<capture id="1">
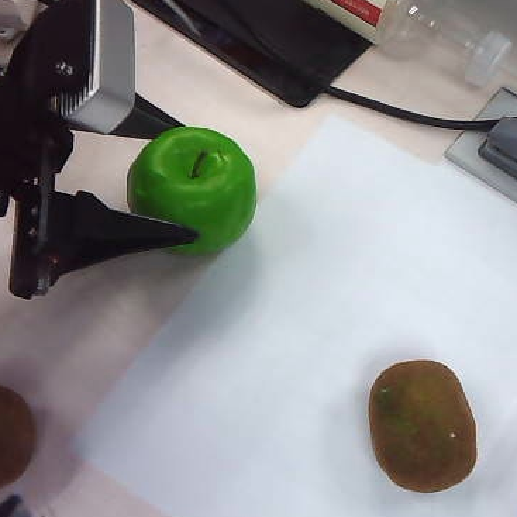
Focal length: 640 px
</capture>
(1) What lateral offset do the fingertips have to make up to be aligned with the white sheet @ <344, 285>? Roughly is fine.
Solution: Right by 7 mm
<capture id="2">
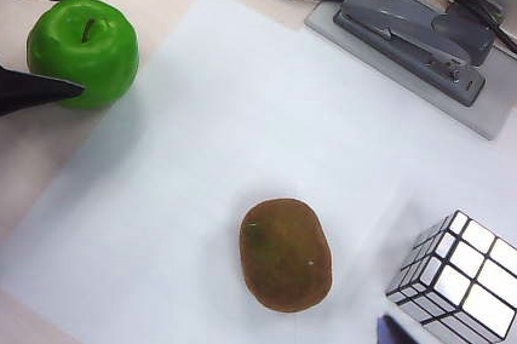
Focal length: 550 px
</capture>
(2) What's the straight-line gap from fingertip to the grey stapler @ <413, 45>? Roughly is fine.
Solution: 424 mm
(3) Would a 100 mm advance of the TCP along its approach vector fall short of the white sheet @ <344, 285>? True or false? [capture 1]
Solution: True
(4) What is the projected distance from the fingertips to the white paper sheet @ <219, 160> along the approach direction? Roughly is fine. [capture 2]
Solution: 278 mm
